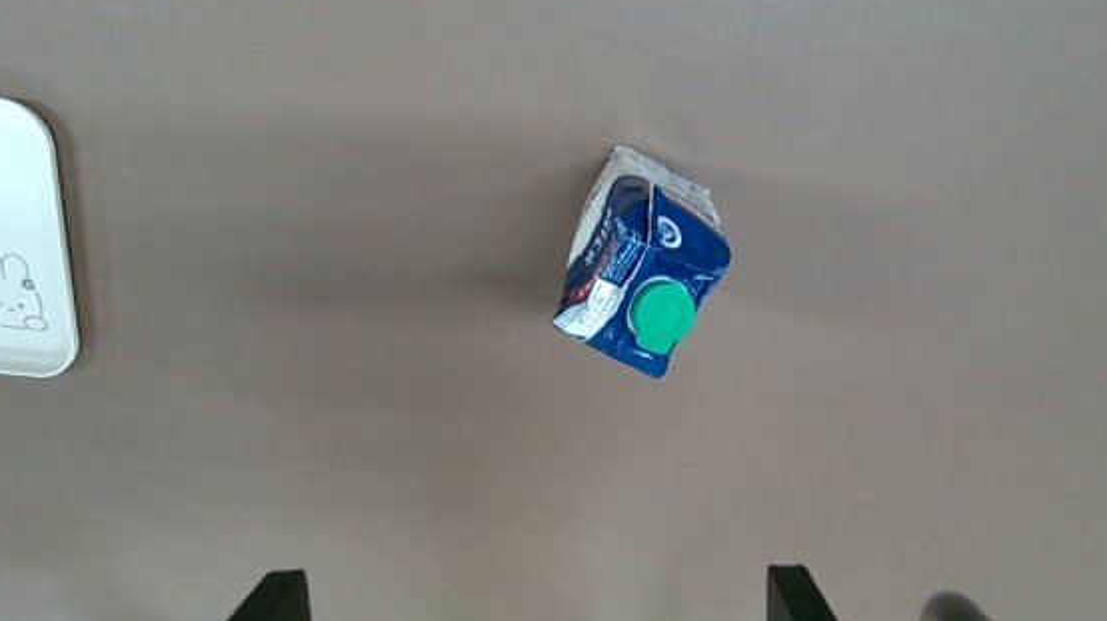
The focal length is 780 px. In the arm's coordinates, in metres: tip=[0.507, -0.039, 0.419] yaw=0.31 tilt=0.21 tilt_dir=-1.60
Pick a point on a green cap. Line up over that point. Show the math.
Green cap: pixel (662, 310)
Going straight down, the gripper lands at: (594, 283)
Error right in the picture ≈ 0.032 m
Error up in the picture ≈ -0.014 m
Picture right, in the arm's axes = (cos(yaw), sin(yaw)) = (cos(0.31), sin(0.31)) = (0.952, 0.305)
Picture up, in the arm's axes = (-sin(yaw), cos(yaw)) = (-0.305, 0.952)
Move = error right × picture right + error up × picture up = 0.032 × (0.952, 0.305) + (-0.014) × (-0.305, 0.952) = (0.035, -0.004) m
Target = tip + move = (0.507, -0.039) + (0.035, -0.004) = (0.542, -0.043) m
Length of the move = √(0.035² + (-0.004)²) = 0.035 m
Already lined up (within 0.02 m)? 0.035 ≥ 0.02, so no
